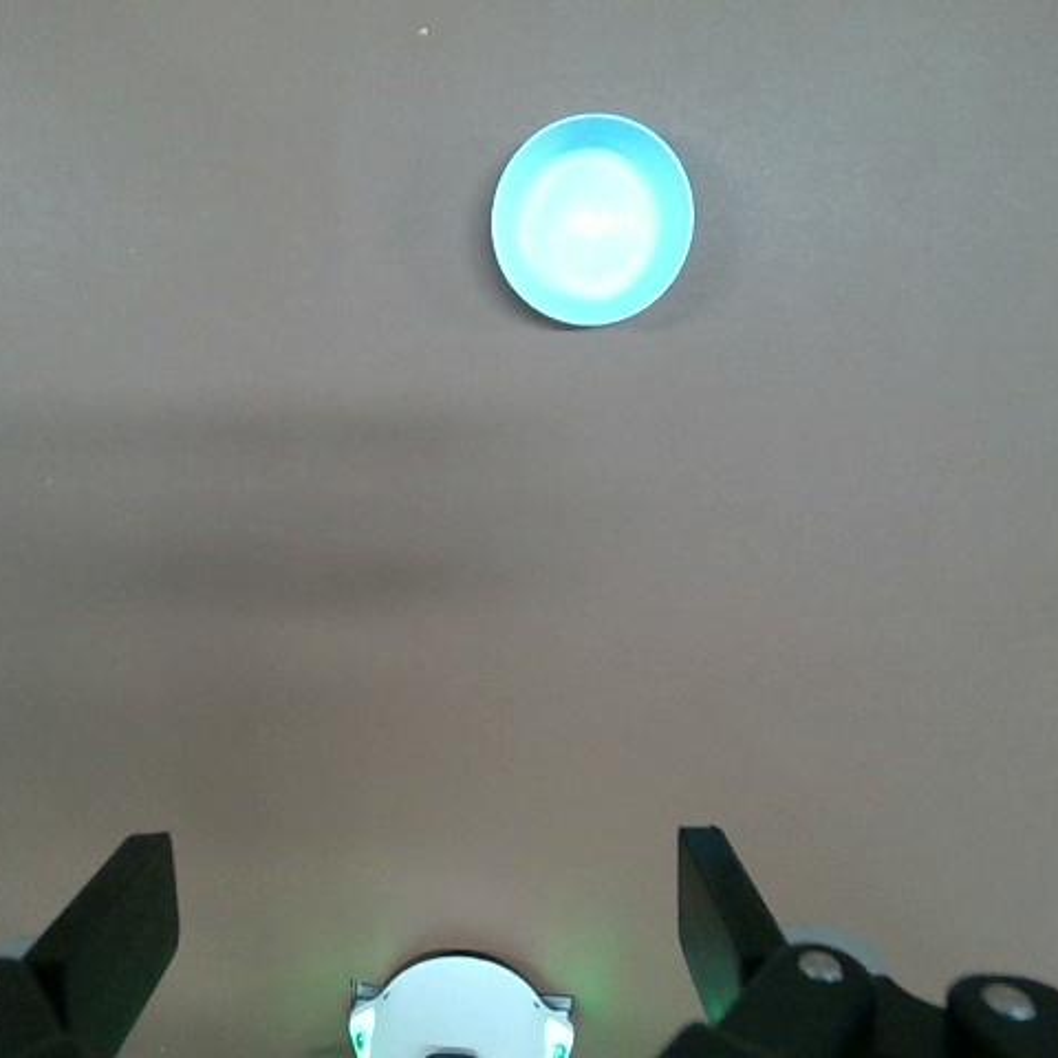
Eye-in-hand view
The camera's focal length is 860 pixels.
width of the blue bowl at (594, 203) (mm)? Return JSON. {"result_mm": 124}
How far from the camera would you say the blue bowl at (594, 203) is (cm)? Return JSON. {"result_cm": 54.2}
